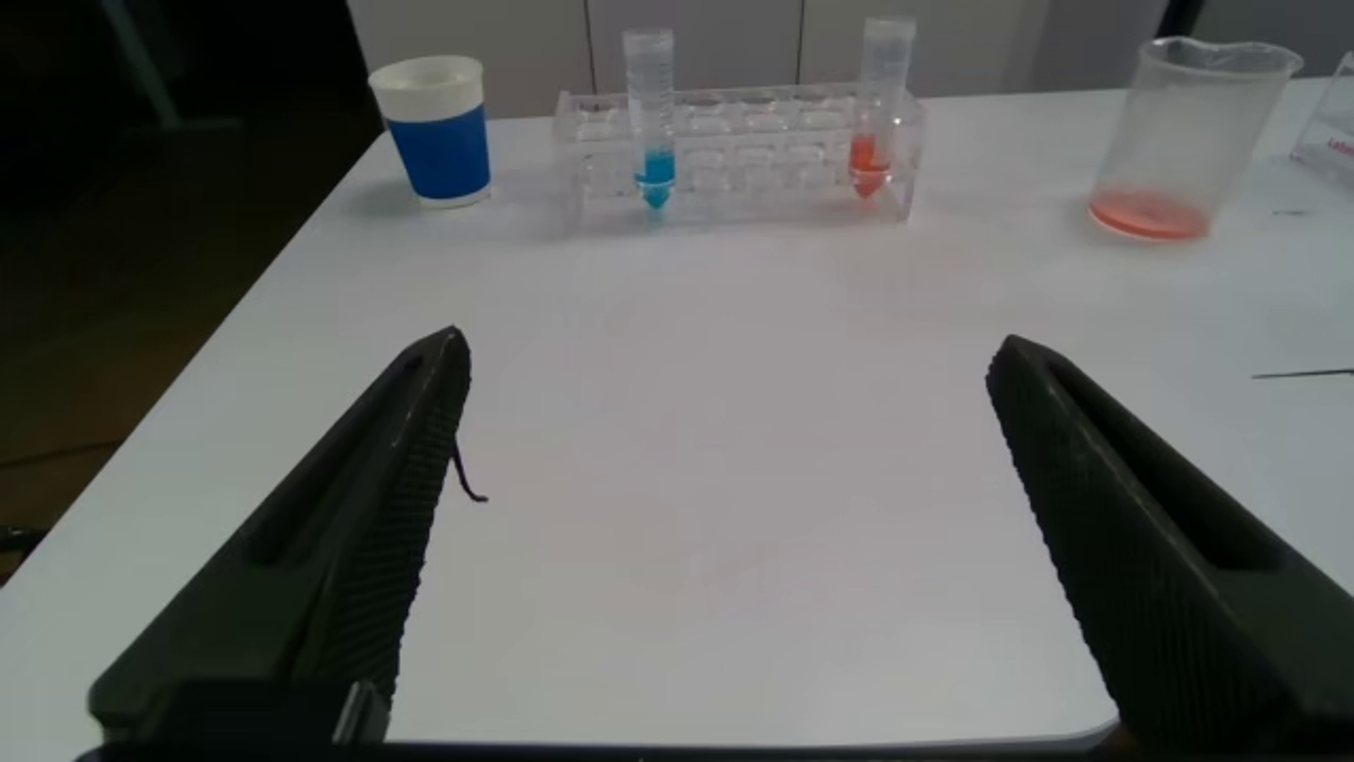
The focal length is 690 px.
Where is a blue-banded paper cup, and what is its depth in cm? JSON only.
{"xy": [430, 87], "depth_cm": 44.9}
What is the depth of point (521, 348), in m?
0.377
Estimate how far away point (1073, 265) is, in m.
0.419
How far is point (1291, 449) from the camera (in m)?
0.298
